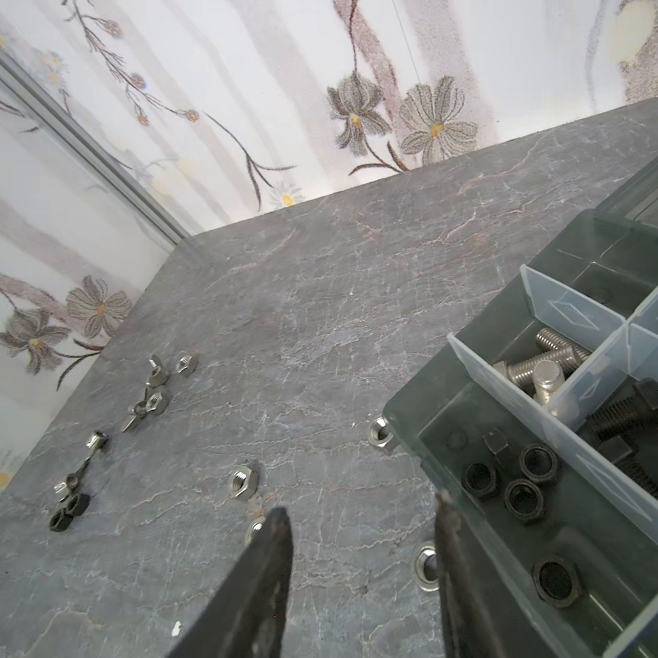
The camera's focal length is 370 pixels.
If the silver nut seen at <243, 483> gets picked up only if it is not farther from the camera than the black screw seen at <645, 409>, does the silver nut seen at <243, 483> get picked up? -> no
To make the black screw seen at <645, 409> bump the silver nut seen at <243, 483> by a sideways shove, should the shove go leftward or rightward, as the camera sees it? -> leftward
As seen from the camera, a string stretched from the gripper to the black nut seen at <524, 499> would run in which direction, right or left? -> right
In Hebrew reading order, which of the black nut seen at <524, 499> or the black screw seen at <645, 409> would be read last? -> the black nut
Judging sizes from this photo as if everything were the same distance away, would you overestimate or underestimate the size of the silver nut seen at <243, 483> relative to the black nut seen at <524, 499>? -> underestimate
